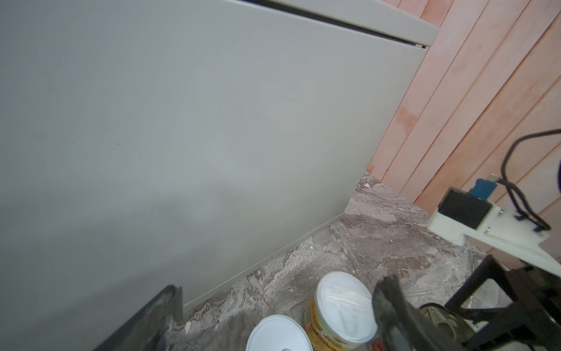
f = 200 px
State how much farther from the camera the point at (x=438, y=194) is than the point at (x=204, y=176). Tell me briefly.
The point at (x=438, y=194) is farther by 16.8 in.
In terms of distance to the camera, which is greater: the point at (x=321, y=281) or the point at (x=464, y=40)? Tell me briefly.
The point at (x=464, y=40) is further away.
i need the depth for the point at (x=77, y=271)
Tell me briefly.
Approximately 5.9 in.
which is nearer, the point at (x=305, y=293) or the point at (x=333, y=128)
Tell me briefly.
The nearer one is the point at (x=333, y=128).
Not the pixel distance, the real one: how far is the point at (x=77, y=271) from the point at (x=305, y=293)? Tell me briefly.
Close to 11.4 in.
